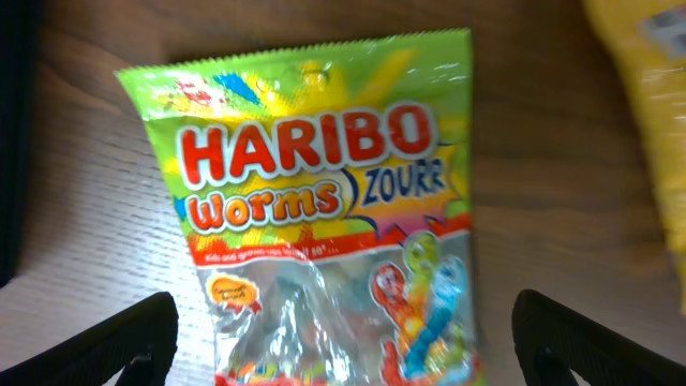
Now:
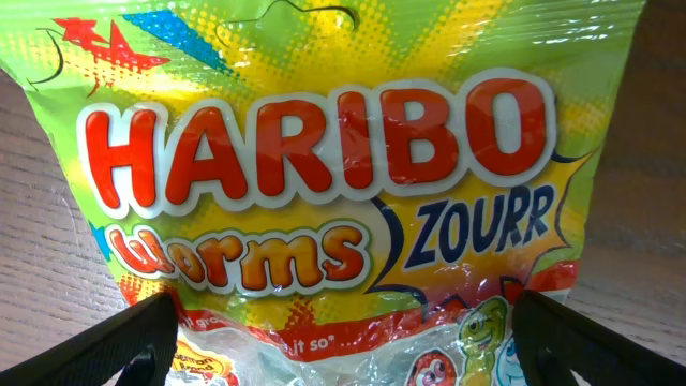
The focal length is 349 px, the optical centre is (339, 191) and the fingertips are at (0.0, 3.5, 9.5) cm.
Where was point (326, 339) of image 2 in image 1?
[320, 247]
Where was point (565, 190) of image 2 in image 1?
[450, 162]
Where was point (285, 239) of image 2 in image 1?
[296, 191]
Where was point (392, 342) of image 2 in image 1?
[360, 251]
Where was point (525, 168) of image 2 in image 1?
[422, 150]
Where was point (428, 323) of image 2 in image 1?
[381, 241]
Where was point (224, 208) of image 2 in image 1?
[263, 177]
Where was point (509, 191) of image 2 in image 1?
[415, 162]
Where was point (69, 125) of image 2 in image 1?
[171, 138]
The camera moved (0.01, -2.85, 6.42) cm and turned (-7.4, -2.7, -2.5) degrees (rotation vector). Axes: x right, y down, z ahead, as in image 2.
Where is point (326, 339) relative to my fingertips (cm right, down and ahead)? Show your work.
Match in image 1: (320, 247)
Lens distortion: small
Corrected for the turn = (320, 247) rotated by (7.4, 2.7, 2.5) degrees = (335, 201)
Shift in y = 201 − 339 = -138 px
Pixels from centre = 201 − 191 = 10 px
Depth = (focal length × move down − pixels from centre × move ahead) / shift = (349 × (-2.85) − 10 × 6.42) / (-138) = (-994.65 − 64.2) / (-138) = -1058.85 / (-138) = 7.7 cm
Right of the camera = (x − centre x) × depth / focal length = (326 − 339) × 7.7 / 349 = -0.3 cm
Down from the camera = (y − centre y) × depth / focal length = (339 − 191) × 7.7 / 349 = 3.3 cm
Offset = (right, down, depth) − fingertips = (-0.3, 3.3, 7.7) − (0.0, 3.5, 9.5) = (-0.3, -0.2, -1.8) cm
Between the fingers? yes
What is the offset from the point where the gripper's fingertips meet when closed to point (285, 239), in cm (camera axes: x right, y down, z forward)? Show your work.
Match in image 1: (296, 191)
Lens distortion: small
Corrected for the turn = (296, 191) rotated by (7.4, 2.7, 2.5) degrees = (313, 144)
Shift in y = 144 − 239 = -95 px
Pixels from centre = 144 − 191 = -47 px
Depth = (focal length × move down − pixels from centre × move ahead) / shift = (349 × (-2.85) − (-47) × 6.42) / (-95) = (-994.65 − (-301.74)) / (-95) = -692.91 / (-95) = 7.3 cm
Right of the camera = (x − centre x) × depth / focal length = (285 − 339) × 7.3 / 349 = -1.1 cm
Down from the camera = (y − centre y) × depth / focal length = (239 − 191) × 7.3 / 349 = 1.0 cm
Offset = (right, down, depth) − fingertips = (-1.1, 1.0, 7.3) − (0.0, 3.5, 9.5) = (-1.1, -2.5, -2.2) cm
Between the fingers? no
